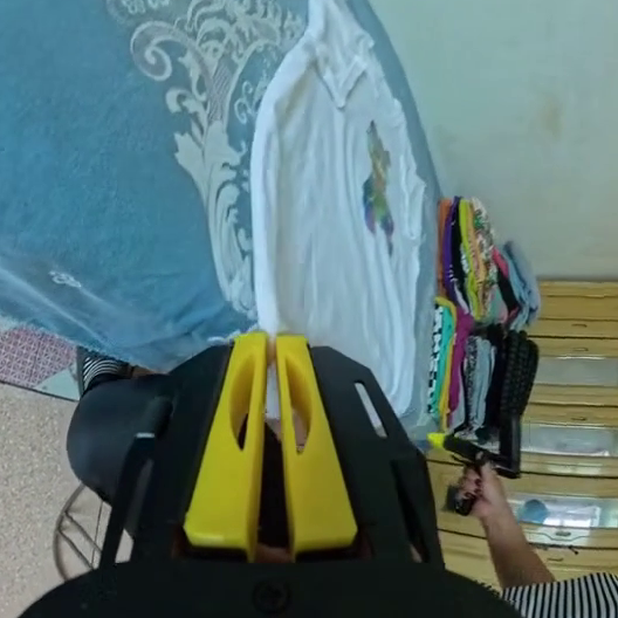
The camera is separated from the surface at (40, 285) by 11.2 inches.
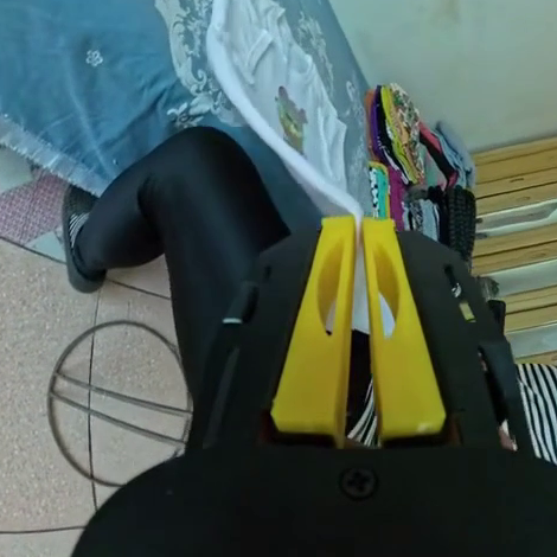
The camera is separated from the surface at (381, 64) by 85.2 inches.
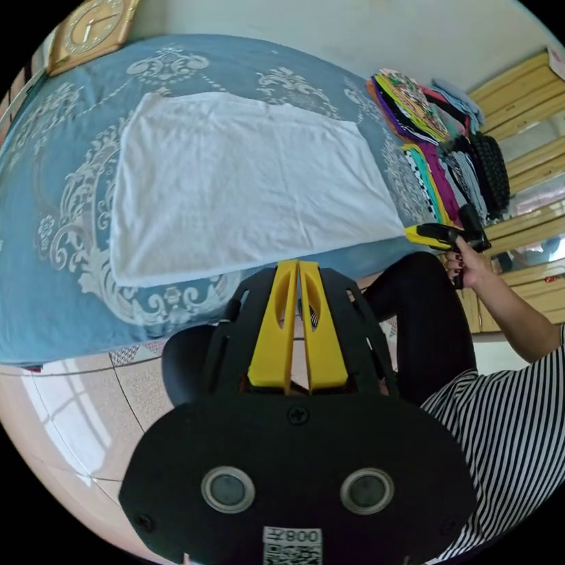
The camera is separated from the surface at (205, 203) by 16.8 inches.
